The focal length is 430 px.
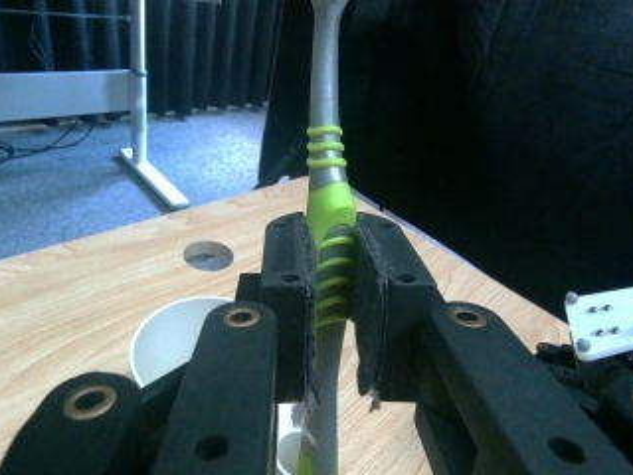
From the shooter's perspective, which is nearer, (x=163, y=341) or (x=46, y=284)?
(x=163, y=341)

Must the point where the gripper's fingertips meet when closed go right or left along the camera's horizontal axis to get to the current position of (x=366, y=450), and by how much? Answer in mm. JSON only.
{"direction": "right", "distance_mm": 32}

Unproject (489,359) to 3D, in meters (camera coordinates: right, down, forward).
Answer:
(0.025, 0.018, 0.064)

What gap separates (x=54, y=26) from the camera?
1628mm

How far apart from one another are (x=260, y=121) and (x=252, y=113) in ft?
0.410

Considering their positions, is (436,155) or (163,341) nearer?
(163,341)

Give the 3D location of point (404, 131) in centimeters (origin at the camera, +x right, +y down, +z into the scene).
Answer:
(28.2, -34.3, 141.2)

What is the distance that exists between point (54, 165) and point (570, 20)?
1795 mm

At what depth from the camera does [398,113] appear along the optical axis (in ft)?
4.636

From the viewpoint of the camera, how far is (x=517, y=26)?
1.117 meters

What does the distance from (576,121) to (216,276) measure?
1.038 metres

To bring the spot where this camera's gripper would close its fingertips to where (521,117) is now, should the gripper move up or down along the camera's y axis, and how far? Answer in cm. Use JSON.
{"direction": "up", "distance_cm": 32.1}

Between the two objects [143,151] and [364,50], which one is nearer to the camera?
[364,50]

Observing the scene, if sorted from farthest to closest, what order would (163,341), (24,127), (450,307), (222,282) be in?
1. (24,127)
2. (222,282)
3. (163,341)
4. (450,307)

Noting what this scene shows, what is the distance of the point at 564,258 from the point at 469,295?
0.845 m

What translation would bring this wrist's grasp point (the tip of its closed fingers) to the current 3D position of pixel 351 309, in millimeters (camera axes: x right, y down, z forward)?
(6, 10, -10)

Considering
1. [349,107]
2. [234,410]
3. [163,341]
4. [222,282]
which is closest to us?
[234,410]

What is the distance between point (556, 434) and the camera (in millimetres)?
52

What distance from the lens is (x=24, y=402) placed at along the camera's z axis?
10.30 inches

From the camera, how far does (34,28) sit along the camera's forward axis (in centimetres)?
158.4

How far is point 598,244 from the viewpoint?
3.603 ft

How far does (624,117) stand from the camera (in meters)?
1.013

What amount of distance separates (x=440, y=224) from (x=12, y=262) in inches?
48.30

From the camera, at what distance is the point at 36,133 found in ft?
6.137

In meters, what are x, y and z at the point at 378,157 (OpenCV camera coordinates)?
(0.213, -0.277, 1.505)

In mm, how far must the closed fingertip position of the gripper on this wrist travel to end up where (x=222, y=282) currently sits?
299

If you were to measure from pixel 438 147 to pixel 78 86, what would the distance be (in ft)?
4.081
